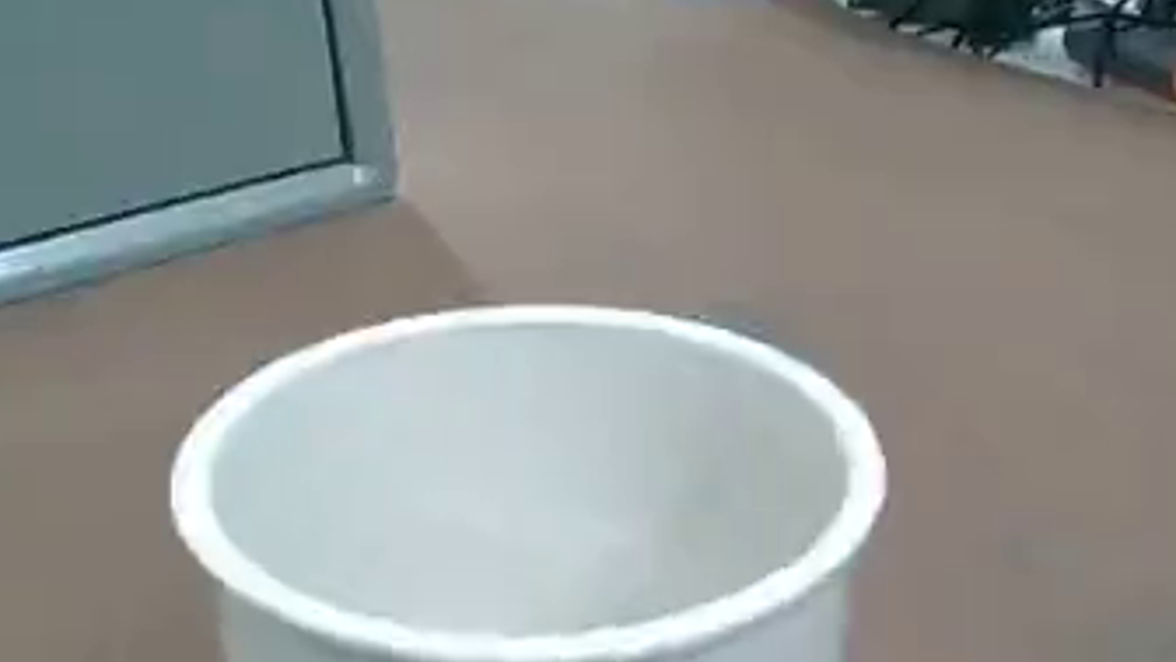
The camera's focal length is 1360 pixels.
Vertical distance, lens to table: 6.8 inches
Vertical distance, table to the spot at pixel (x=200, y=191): 0.8 inches
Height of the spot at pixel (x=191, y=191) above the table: 0.8 inches
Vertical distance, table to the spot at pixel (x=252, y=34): 2.8 inches
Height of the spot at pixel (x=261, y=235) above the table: 0.0 inches
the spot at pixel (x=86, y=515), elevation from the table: 0.0 inches
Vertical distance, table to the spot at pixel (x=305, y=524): 2.6 inches
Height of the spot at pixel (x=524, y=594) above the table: 1.5 inches
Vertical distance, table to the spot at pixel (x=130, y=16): 3.3 inches
